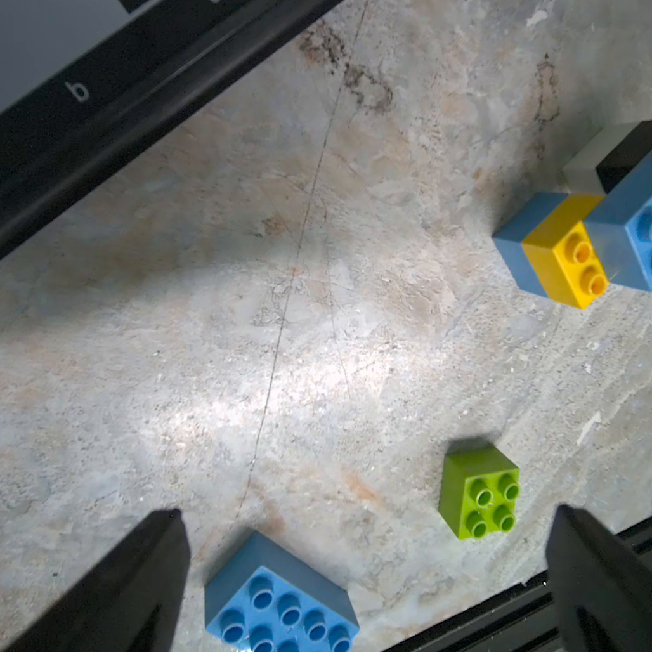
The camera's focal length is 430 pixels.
**Question:** With the photo rotated by two full turns, is the loose blue oblong brick near column 281, row 607 to the left or right of the lime-green square brick near column 483, row 491?
(a) right
(b) left
**Answer:** b

**Question:** Suppose I flip the picture like a mirror. Where does the lime-green square brick near column 483, row 491 land relative to the loose blue oblong brick near column 281, row 607: left or right?
(a) left
(b) right
**Answer:** a

